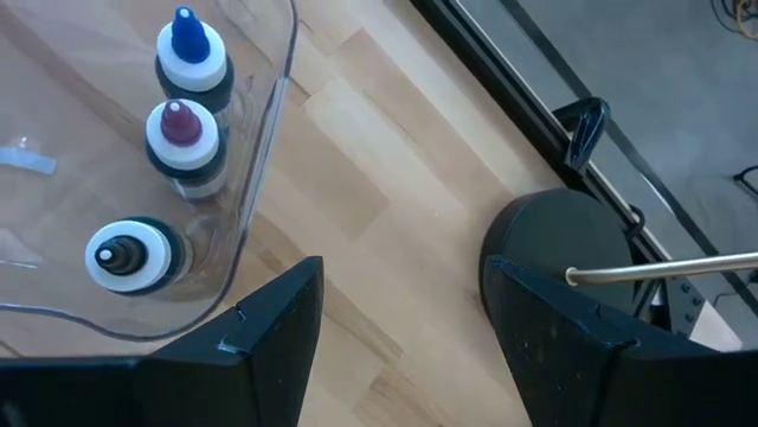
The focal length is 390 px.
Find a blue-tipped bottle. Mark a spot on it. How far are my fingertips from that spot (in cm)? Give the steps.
Where the fingertips would meet: pixel (414, 278), depth ≈ 10.9 cm
Blue-tipped bottle: pixel (193, 61), depth ≈ 16.1 cm
Forward = object depth − fingertip depth = 16.1 − 10.9 = 5.2 cm
Right of the fingertips ≈ -8.8 cm
Down from the fingertips ≈ -8.2 cm
Straight-line distance = √(forward² + right² + down²) = √(5.2² + (-8.8)² + (-8.2)²) = 13.1 cm
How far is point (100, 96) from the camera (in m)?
0.23
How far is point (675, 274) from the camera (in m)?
0.26
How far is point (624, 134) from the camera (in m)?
1.74
